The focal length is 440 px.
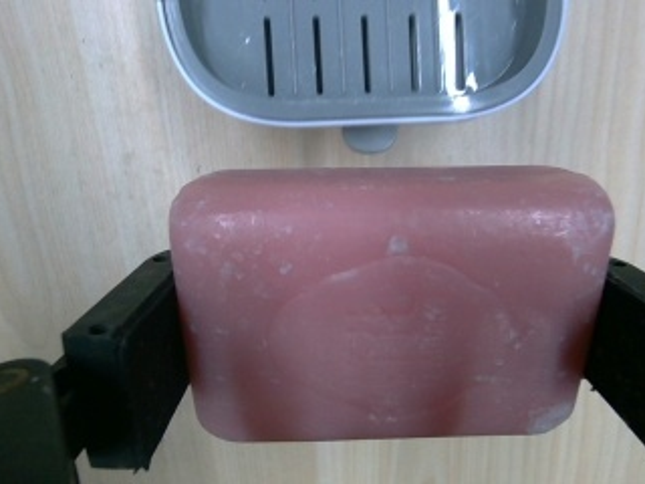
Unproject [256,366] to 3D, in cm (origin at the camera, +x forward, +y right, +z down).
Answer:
(8.1, -1.2, 2.3)

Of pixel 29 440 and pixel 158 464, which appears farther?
pixel 158 464

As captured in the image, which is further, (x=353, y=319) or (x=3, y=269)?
(x=3, y=269)

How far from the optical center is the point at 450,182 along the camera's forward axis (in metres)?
0.072

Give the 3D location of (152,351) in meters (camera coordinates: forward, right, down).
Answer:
(0.073, -0.028, 0.018)

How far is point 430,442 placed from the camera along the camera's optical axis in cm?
24.5

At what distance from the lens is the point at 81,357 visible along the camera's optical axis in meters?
0.065

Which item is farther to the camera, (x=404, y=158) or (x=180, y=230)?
(x=404, y=158)

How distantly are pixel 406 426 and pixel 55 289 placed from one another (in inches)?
7.34

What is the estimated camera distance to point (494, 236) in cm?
7.1

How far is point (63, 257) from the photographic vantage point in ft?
0.665

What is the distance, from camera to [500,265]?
0.237 feet

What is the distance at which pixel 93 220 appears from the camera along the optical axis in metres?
0.199

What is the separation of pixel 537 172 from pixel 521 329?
0.092ft

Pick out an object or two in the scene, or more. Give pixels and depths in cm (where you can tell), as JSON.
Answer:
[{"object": "soap", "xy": [392, 303], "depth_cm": 7.5}, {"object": "dish", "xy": [359, 55]}]

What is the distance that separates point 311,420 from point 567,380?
49 millimetres

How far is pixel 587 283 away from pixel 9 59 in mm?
215

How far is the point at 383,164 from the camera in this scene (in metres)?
0.198
